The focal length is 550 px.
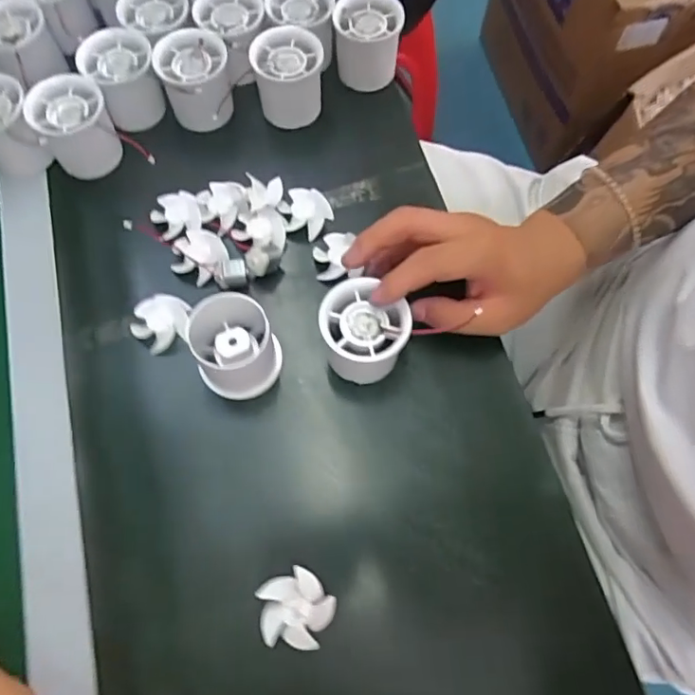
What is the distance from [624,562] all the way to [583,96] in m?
1.017

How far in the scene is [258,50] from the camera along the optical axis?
1.429 ft

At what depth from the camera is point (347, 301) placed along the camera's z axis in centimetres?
35.8

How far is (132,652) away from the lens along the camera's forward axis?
1.086 ft

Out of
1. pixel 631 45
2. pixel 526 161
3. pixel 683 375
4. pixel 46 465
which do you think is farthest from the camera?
pixel 526 161

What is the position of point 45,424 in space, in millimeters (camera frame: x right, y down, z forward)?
(-211, 54, 383)

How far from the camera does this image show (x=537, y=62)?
4.187ft

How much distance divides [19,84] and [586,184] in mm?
423

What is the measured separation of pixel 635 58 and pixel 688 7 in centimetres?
12.5

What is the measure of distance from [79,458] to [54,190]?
8.73 inches

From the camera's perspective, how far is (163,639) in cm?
34.0

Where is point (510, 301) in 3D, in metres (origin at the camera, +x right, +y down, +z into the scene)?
(0.106, -0.030, 0.363)

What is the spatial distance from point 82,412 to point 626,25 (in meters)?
1.079

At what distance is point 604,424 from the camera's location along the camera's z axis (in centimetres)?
42.4

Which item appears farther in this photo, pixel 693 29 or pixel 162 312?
pixel 693 29

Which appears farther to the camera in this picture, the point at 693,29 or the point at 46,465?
the point at 693,29

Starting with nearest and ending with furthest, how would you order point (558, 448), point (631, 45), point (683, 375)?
point (683, 375) < point (558, 448) < point (631, 45)

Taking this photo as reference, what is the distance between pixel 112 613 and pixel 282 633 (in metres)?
0.109

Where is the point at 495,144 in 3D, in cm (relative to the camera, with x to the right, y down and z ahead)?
(36.1, -49.6, 137.0)

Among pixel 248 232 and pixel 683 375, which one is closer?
pixel 683 375

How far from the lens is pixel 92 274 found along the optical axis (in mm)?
416

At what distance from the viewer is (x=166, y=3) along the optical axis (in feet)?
1.506

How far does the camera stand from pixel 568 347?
487mm
